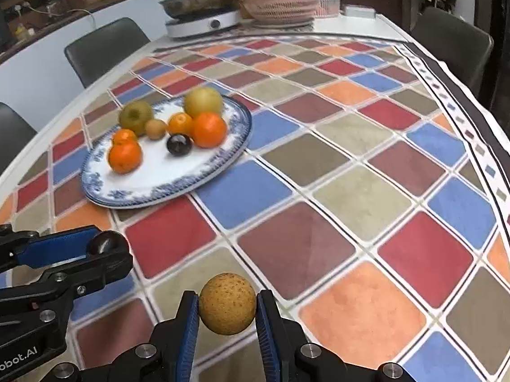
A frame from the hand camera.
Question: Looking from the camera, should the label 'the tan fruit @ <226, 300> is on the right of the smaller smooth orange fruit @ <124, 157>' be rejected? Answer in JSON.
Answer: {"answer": "no"}

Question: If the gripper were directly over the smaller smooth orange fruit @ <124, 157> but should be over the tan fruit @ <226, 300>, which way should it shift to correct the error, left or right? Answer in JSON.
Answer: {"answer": "right"}

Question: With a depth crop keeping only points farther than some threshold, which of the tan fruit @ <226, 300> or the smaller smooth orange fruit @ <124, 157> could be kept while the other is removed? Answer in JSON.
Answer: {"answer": "the smaller smooth orange fruit"}

